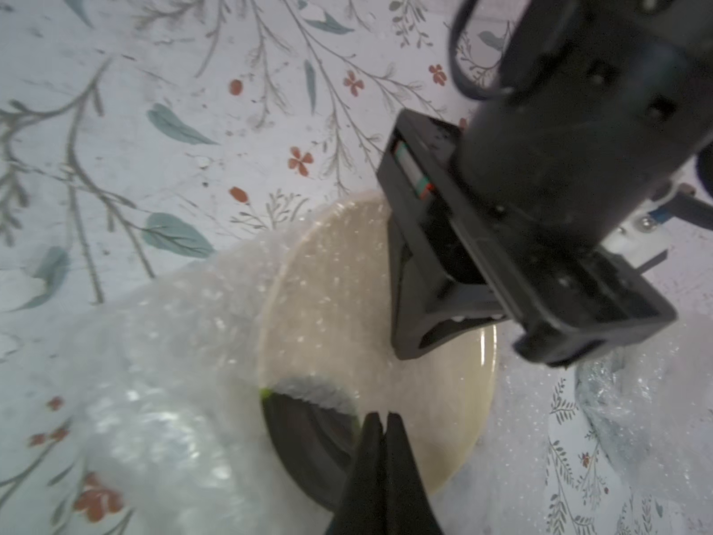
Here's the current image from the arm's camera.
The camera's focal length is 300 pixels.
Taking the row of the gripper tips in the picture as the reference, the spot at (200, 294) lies above it.
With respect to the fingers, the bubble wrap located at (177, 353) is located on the left.
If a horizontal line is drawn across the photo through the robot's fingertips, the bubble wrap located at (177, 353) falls above it.
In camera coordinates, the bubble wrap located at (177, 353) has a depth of 12.1 cm.
